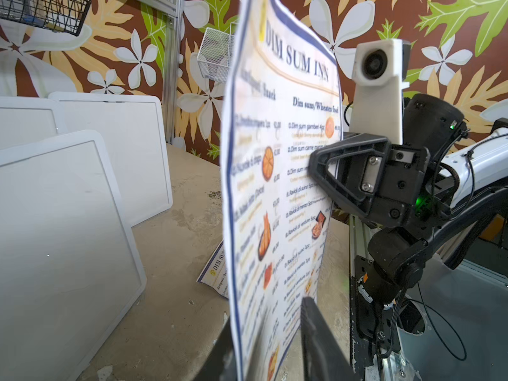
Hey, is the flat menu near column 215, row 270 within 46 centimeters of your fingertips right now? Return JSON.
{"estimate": true}
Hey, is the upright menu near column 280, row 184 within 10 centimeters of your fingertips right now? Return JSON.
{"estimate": true}
